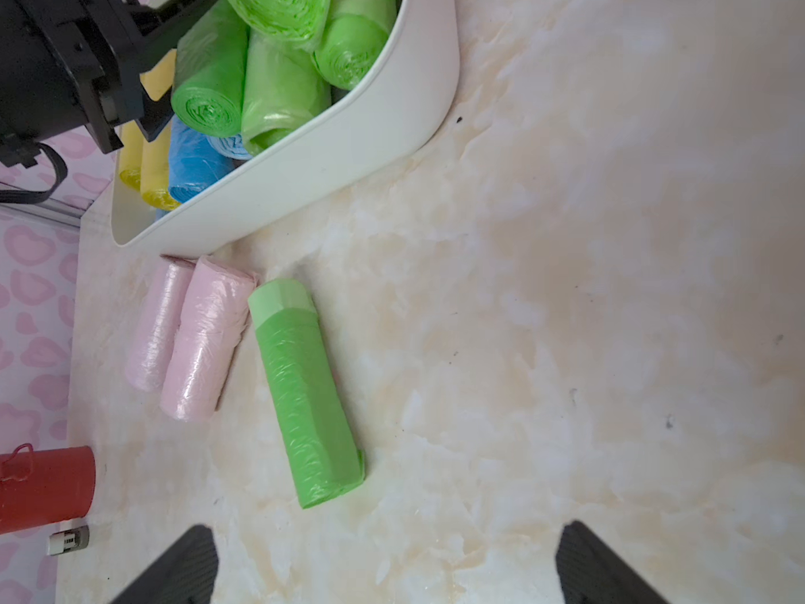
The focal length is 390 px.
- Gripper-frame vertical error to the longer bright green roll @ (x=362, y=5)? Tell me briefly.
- You'd move 13.9 centimetres up.
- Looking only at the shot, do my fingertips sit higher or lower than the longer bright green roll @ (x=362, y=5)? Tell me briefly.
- In the shot, the fingertips appear lower than the longer bright green roll @ (x=362, y=5).
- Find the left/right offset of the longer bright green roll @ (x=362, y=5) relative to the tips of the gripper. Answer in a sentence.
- Relative to the jaws, the side-to-side position of the longer bright green roll @ (x=362, y=5) is 1.1 centimetres left.
